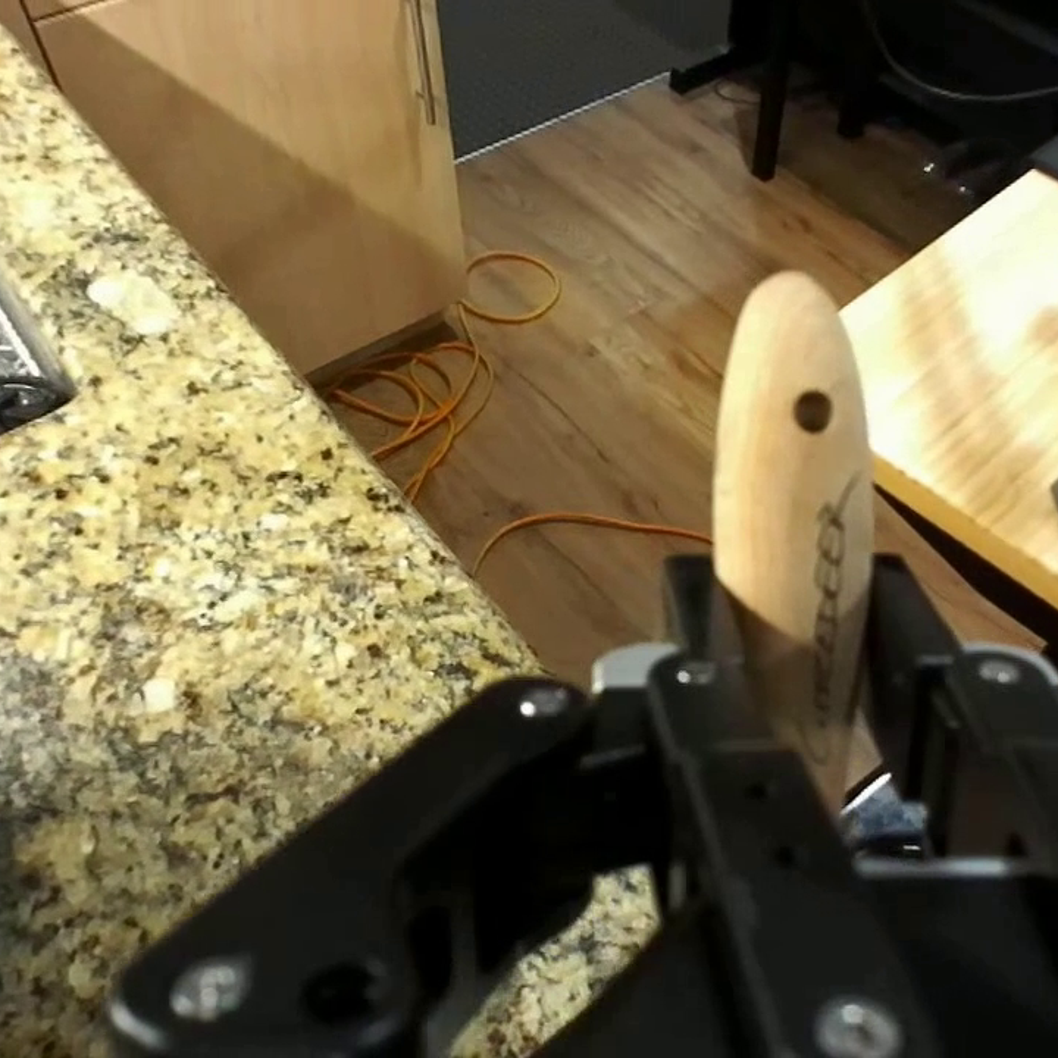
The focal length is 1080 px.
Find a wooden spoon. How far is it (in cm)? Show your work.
Pixel: (785, 484)
Edge pixels: (711, 532), (875, 532)
Span in the image = 875 - 711 = 164 px
True span ~ 2.3 cm
Depth = focal length * true span / span in the image = 1080 * 2.3 / 164 = 15.1 cm
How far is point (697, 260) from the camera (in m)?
1.95
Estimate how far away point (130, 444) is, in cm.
51.6
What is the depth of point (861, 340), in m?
0.51
